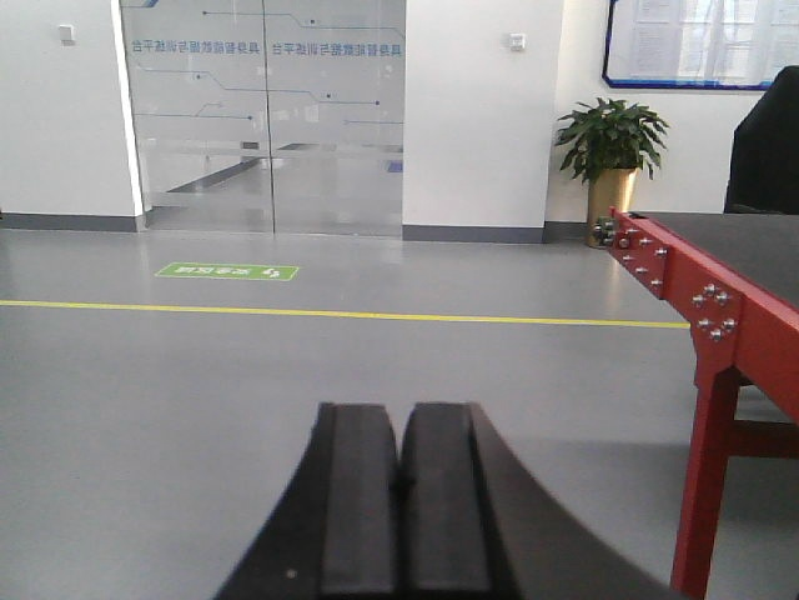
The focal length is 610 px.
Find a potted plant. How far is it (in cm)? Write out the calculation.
Location: (614, 136)
Edge pixels: (564, 127), (632, 188)
Span in pixels = √((632 − 564)² + (188 − 127)²) = 91 px
Actual span ≈ 56.9 cm
Distance from the camera = focal length × actual span / span in pixels = 610 × 56.9 / 91 = 381.4 cm
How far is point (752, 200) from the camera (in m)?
2.08
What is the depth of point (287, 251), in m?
3.75
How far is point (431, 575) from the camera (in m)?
0.08
